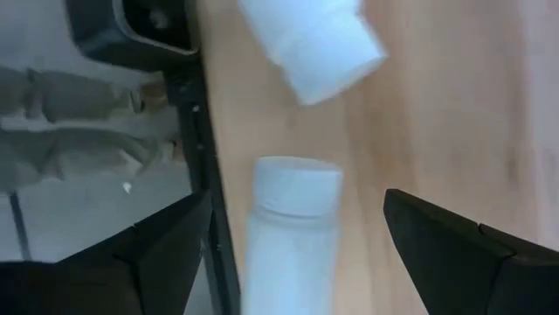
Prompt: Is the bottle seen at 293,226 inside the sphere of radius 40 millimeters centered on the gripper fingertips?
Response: yes

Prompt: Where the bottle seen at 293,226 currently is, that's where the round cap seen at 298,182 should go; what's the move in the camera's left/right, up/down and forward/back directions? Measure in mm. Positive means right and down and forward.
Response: -2, +19, +4

